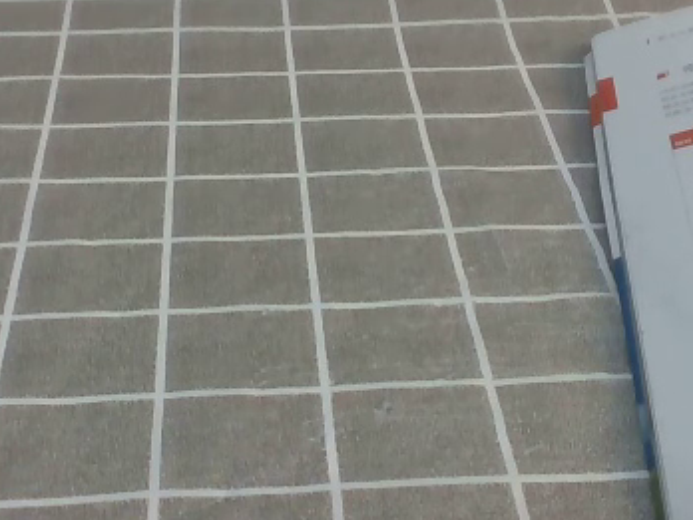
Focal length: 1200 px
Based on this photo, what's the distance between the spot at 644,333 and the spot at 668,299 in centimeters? 1.8
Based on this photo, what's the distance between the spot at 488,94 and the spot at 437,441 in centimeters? 21.9
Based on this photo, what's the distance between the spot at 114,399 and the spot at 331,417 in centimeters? 6.7
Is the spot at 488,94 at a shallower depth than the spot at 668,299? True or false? false
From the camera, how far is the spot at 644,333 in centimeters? 39.6
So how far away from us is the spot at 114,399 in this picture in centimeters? 36.6
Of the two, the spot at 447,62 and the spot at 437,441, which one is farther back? spot at 447,62
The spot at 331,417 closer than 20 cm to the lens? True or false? false
